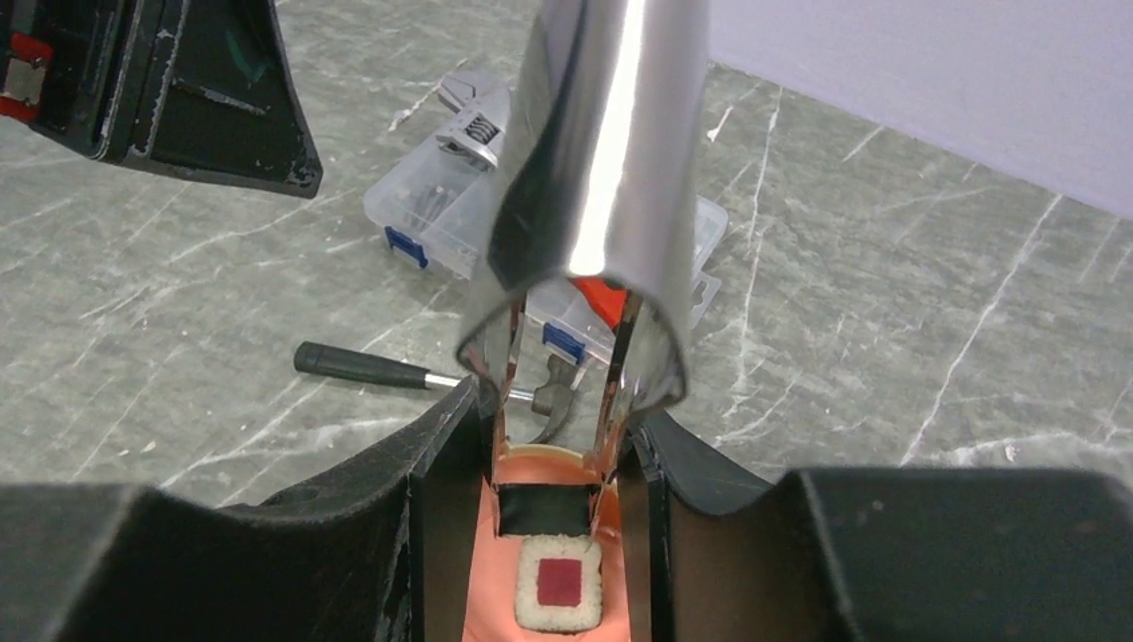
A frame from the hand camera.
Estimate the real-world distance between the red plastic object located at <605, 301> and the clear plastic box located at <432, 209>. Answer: 13.0 cm
